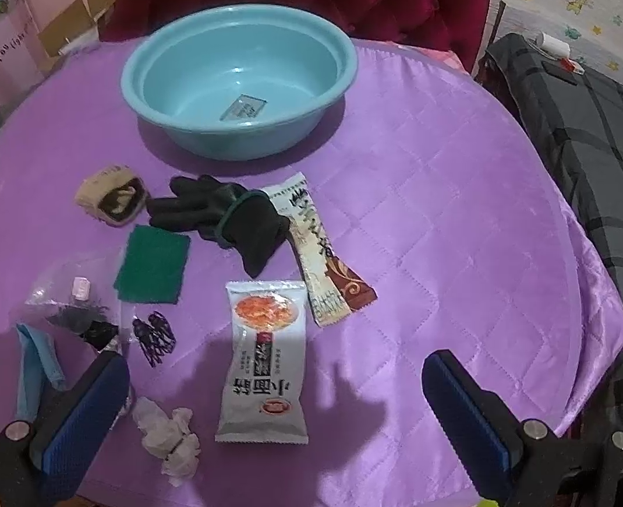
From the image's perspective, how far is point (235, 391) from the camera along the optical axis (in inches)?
10.60

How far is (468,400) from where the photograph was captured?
0.083m

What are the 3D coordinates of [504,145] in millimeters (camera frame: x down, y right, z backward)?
(-145, 269, -427)

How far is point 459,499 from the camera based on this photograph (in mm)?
244

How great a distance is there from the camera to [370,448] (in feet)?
0.870

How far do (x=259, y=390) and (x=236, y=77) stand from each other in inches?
16.15

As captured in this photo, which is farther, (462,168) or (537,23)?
(537,23)

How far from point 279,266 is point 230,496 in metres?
0.216

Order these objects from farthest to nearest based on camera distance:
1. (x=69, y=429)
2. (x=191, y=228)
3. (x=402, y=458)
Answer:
1. (x=191, y=228)
2. (x=402, y=458)
3. (x=69, y=429)

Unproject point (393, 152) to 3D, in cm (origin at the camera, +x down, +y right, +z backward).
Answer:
(-12.0, 10.0, -41.1)

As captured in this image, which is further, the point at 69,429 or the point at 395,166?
the point at 395,166

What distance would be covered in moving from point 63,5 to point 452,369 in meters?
1.761

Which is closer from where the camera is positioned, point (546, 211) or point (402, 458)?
point (402, 458)

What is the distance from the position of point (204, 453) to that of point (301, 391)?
9.8cm

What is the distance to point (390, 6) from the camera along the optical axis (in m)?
0.919

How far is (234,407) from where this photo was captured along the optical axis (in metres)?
0.263

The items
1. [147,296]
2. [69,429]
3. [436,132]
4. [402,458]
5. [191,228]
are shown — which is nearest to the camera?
[69,429]

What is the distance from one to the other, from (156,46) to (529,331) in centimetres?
54.8

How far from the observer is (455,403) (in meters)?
0.089

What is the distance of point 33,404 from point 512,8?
1631 millimetres

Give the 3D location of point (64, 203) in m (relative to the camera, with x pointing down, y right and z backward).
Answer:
(-0.060, -0.294, -0.351)

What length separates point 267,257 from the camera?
1.075ft

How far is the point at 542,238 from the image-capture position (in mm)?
362
